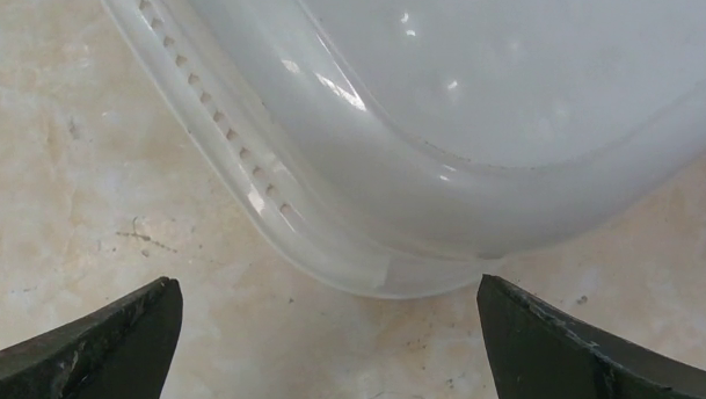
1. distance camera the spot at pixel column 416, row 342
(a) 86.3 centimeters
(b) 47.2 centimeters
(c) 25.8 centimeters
(c) 25.8 centimeters
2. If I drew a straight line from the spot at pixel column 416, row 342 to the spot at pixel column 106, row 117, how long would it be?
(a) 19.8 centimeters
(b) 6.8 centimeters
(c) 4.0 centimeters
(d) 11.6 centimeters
(a) 19.8 centimeters
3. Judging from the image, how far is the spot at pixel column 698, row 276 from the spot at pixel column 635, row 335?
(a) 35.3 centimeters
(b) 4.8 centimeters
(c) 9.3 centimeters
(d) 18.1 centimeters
(b) 4.8 centimeters
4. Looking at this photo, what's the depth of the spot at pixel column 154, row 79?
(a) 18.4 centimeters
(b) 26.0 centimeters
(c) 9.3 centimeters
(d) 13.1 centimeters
(b) 26.0 centimeters
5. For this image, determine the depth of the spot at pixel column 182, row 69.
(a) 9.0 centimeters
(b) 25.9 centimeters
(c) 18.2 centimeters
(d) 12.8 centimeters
(b) 25.9 centimeters
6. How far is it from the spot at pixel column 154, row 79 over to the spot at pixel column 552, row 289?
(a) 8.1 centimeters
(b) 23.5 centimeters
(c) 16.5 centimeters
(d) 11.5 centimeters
(b) 23.5 centimeters
